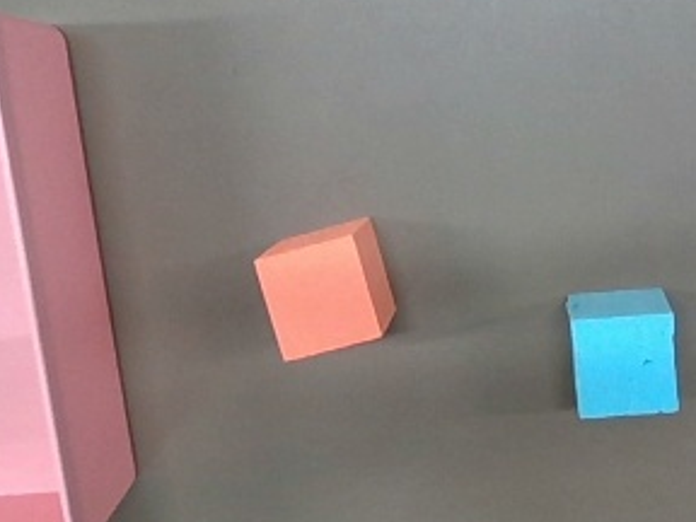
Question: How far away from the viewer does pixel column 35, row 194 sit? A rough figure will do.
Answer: Roughly 0.54 metres from the viewpoint.

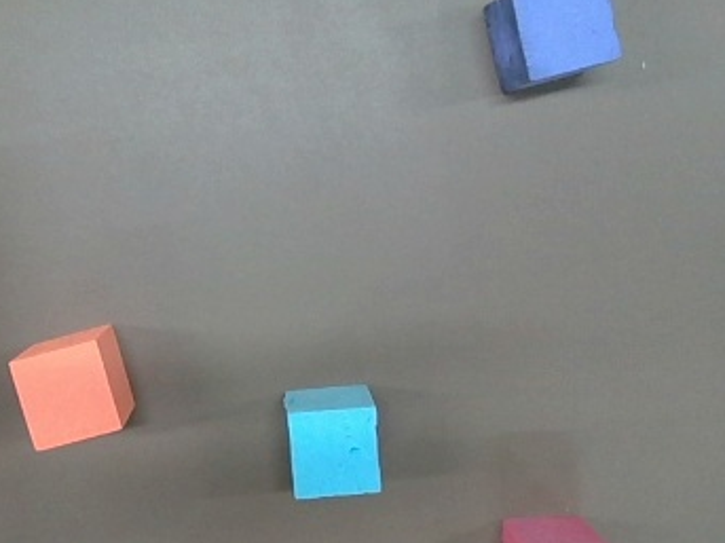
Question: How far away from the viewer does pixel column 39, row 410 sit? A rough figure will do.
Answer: Roughly 0.50 metres from the viewpoint.

